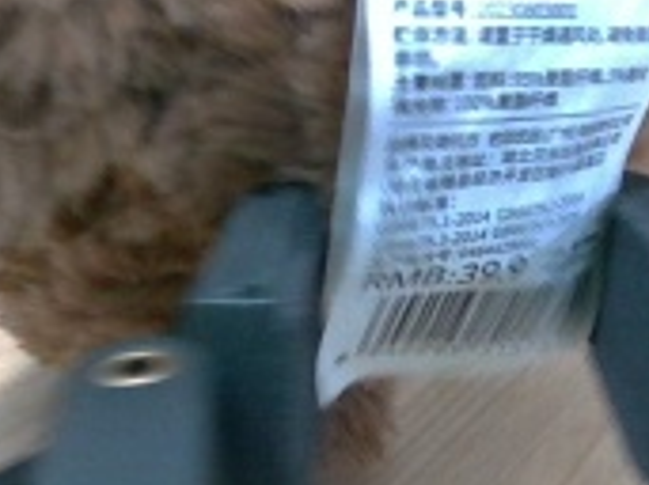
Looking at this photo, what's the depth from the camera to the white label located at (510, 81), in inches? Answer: 4
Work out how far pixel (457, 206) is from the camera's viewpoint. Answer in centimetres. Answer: 9
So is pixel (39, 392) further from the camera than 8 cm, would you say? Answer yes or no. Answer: yes
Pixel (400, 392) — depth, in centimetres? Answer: 16
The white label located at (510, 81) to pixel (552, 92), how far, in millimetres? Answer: 5
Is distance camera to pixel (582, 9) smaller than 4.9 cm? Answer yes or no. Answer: no
